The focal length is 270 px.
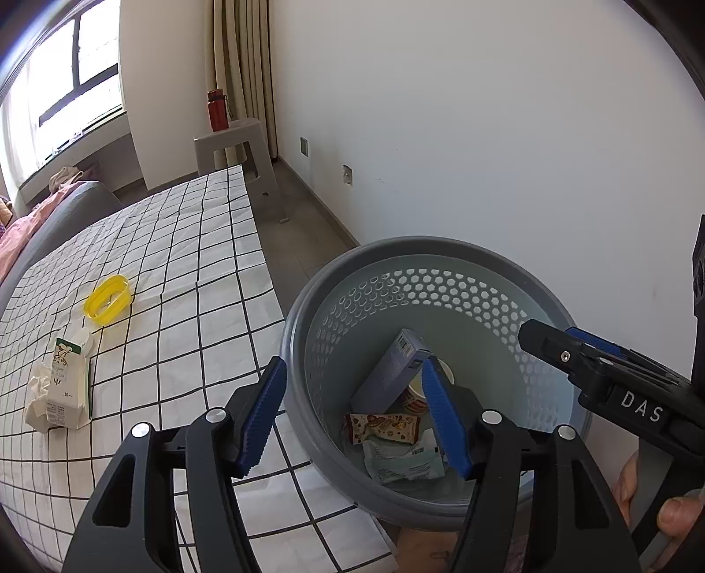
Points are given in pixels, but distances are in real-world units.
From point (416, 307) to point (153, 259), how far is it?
354mm

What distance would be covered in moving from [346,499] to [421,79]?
0.628 meters

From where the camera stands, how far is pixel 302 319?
0.195m

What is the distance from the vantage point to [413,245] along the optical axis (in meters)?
0.271

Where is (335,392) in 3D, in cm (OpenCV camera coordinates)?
(-2.2, 10.8, 30.8)

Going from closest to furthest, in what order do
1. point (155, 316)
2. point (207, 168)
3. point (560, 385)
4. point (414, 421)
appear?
point (560, 385)
point (155, 316)
point (414, 421)
point (207, 168)

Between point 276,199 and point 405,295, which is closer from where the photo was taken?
point 405,295

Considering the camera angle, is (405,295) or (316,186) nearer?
(405,295)

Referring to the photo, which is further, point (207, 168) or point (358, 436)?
point (207, 168)

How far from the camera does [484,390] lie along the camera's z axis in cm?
32.2

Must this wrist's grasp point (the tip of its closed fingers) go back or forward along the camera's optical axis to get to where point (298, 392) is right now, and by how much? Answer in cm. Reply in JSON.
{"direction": "forward", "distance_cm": 2.4}

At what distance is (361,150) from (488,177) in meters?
0.450

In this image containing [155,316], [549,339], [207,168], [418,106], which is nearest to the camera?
[549,339]

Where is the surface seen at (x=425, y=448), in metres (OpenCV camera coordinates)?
(0.098, 0.201, 0.323)

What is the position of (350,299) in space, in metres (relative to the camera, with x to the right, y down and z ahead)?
(-0.003, -0.002, 0.270)

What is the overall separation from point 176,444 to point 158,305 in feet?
0.769

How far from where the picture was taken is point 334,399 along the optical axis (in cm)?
31.5

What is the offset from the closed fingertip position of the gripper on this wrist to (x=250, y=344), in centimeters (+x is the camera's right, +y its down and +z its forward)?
(-8.4, 0.0, 7.6)

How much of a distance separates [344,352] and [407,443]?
0.181m

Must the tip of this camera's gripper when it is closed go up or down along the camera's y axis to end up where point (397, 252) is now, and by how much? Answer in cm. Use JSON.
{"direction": "up", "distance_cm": 8.4}

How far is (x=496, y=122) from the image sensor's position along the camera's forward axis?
30.6 centimetres

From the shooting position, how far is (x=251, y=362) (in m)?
0.195

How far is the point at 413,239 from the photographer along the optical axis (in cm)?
26.8

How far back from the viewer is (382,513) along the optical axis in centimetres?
11.2

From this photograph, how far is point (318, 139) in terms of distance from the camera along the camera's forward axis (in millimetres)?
953

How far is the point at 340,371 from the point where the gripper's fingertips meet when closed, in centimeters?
18.3

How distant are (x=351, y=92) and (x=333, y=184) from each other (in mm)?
398
